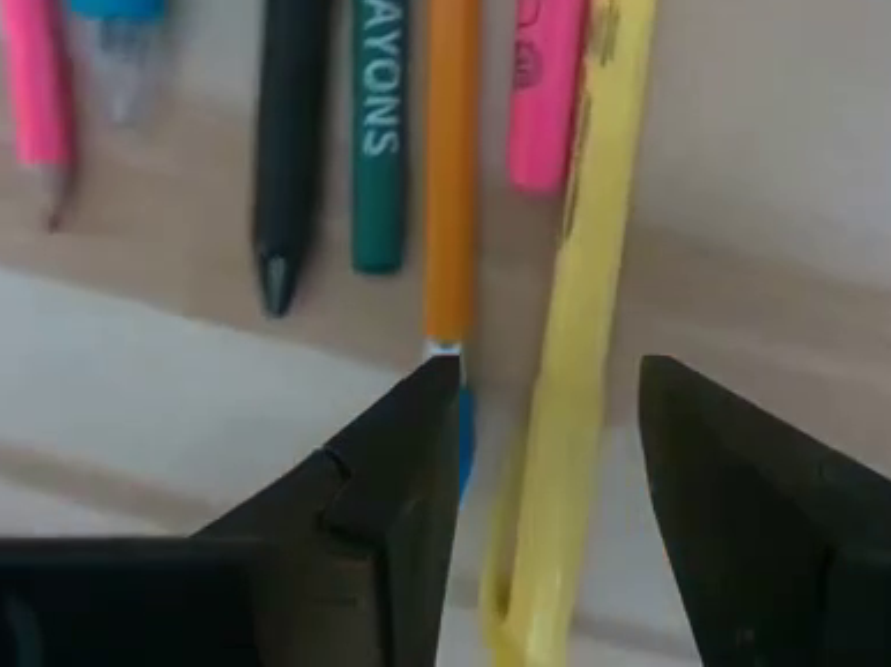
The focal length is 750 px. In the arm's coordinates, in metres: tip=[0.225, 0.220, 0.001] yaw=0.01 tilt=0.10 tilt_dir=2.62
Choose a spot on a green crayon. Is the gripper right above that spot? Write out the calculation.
Green crayon: at (379, 56)
Going straight down, the gripper lands at: (552, 351)
Gap right in the image: about -0.027 m
Gap up in the image: about 0.045 m
Image right, in the arm's axes = (cos(yaw), sin(yaw)) = (cos(0.01), sin(0.01)) = (1.000, 0.010)
Image up, in the arm's axes = (-sin(yaw), cos(yaw)) = (-0.010, 1.000)
Move = gap right * image right + gap up * image up = -0.027 * (1.000, 0.010) + 0.045 * (-0.010, 1.000) = (-0.027, 0.045) m
New position = tip + move = (0.225, 0.220) + (-0.027, 0.045) = (0.198, 0.265) m
Length of the move = sqrt((-0.027)^2 + 0.045^2) = 0.052 m
Lined up (within 0.02 m)? 0.052 >= 0.02, so no
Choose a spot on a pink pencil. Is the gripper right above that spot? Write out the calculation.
Pink pencil: at (24, 8)
Going straight down, the gripper lands at: (552, 351)
Gap right in the image: about -0.081 m
Gap up in the image: about 0.053 m
Image right, in the arm's axes = (cos(yaw), sin(yaw)) = (cos(0.01), sin(0.01)) = (1.000, 0.010)
Image up, in the arm's axes = (-sin(yaw), cos(yaw)) = (-0.010, 1.000)
Move = gap right * image right + gap up * image up = -0.081 * (1.000, 0.010) + 0.053 * (-0.010, 1.000) = (-0.082, 0.052) m
New position = tip + move = (0.225, 0.220) + (-0.082, 0.052) = (0.143, 0.272) m
Length of the move = sqrt((-0.082)^2 + 0.052^2) = 0.097 m
Lined up (within 0.02 m)? 0.097 >= 0.02, so no
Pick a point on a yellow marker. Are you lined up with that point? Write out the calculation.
Yellow marker: at (575, 275)
Going straight down, the gripper lands at: (552, 351)
Gap right in the image: about 0.003 m
Gap up in the image: about 0.013 m
Image right, in the arm's axes = (cos(yaw), sin(yaw)) = (cos(0.01), sin(0.01)) = (1.000, 0.010)
Image up, in the arm's axes = (-sin(yaw), cos(yaw)) = (-0.010, 1.000)
Move = gap right * image right + gap up * image up = 0.003 * (1.000, 0.010) + 0.013 * (-0.010, 1.000) = (0.003, 0.013) m
New position = tip + move = (0.225, 0.220) + (0.003, 0.013) = (0.228, 0.233) m
Length of the move = sqrt(0.003^2 + 0.013^2) = 0.013 m
Lined up (within 0.02 m)? 0.013 < 0.02, so yes
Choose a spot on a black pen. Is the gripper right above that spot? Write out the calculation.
Black pen: at (294, 68)
Going straight down, the gripper lands at: (552, 351)
Gap right in the image: about -0.040 m
Gap up in the image: about 0.043 m
Image right, in the arm's axes = (cos(yaw), sin(yaw)) = (cos(0.01), sin(0.01)) = (1.000, 0.010)
Image up, in the arm's axes = (-sin(yaw), cos(yaw)) = (-0.010, 1.000)
Move = gap right * image right + gap up * image up = -0.040 * (1.000, 0.010) + 0.043 * (-0.010, 1.000) = (-0.040, 0.043) m
New position = tip + move = (0.225, 0.220) + (-0.040, 0.043) = (0.185, 0.263) m
Length of the move = sqrt((-0.040)^2 + 0.043^2) = 0.059 m
Lined up (within 0.02 m)? 0.059 >= 0.02, so no
